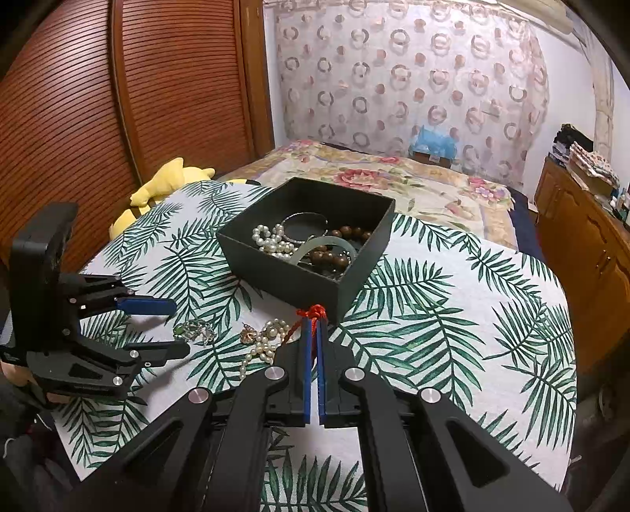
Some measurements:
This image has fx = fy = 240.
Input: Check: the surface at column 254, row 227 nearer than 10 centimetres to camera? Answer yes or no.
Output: no
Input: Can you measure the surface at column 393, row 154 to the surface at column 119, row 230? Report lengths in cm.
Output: 201 centimetres
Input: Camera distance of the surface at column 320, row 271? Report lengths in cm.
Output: 23 centimetres
